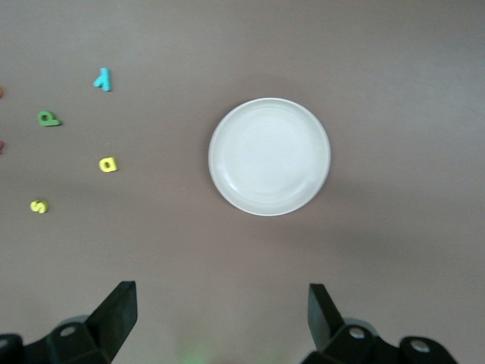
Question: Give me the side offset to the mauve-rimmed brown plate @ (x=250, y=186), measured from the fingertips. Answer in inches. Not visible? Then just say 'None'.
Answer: None

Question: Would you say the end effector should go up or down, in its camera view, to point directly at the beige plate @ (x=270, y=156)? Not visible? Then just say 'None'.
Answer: Up

